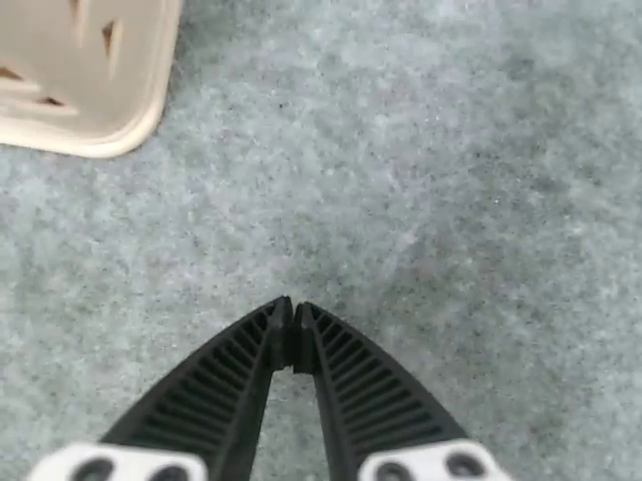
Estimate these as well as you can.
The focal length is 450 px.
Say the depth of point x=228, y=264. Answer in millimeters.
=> It's roughly 136 millimeters from the lens.
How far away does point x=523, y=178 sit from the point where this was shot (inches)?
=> Its depth is about 5.6 inches.
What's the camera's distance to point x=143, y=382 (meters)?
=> Roughly 0.132 meters.
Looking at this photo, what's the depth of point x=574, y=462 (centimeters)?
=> It's 13.7 centimeters away.
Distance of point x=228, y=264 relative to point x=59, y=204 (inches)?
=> That's roughly 2.1 inches.
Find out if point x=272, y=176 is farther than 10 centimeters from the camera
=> Yes.
